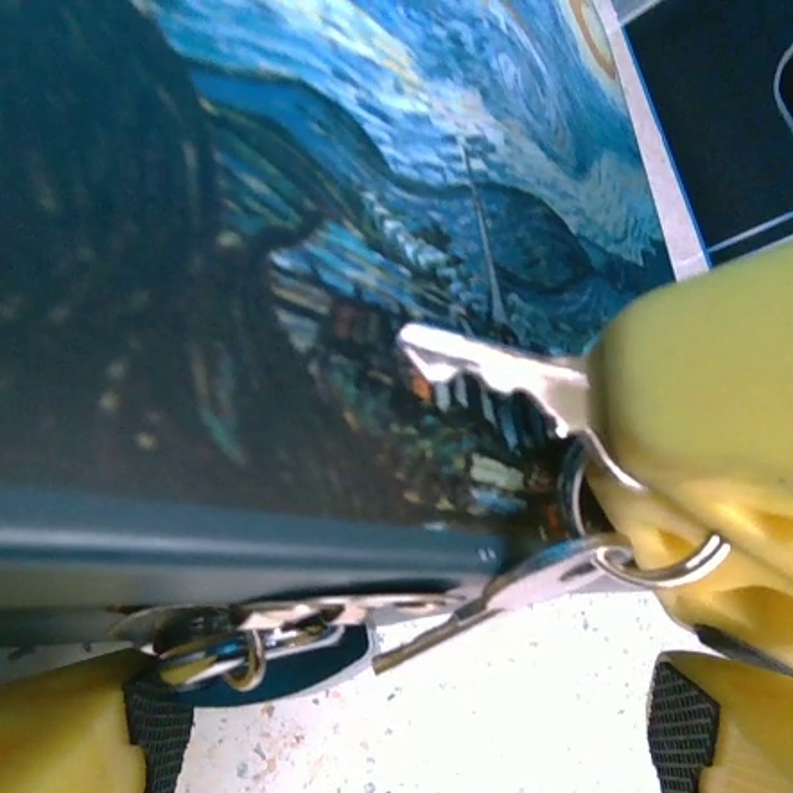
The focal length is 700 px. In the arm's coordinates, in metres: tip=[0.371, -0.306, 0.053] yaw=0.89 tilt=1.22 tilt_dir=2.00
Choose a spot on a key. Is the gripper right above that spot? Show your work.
Key: at (487, 370)
Spot straight below the gripper: (413, 686)
Gap right in the picture: about -0.032 m, after correcting for the viewing angle (in raw pixels, the point is right of the landing spot)
Gap up in the picture: about 0.018 m
Picture right, in the arm's axes = (cos(yaw), sin(yaw)) = (cos(0.89), sin(0.89)) = (0.629, 0.777)
Picture up, in the arm's axes = (-sin(yaw), cos(yaw)) = (-0.777, 0.629)
Move = gap right * picture right + gap up * picture up = -0.032 * (0.629, 0.777) + 0.018 * (-0.777, 0.629) = (-0.034, -0.014) m
Goal = tip + move = (0.371, -0.306) + (-0.034, -0.014) = (0.337, -0.320) m
Length of the move = sqrt((-0.034)^2 + (-0.014)^2) = 0.037 m
Lined up (within 0.02 m)? 0.037 >= 0.02, so no
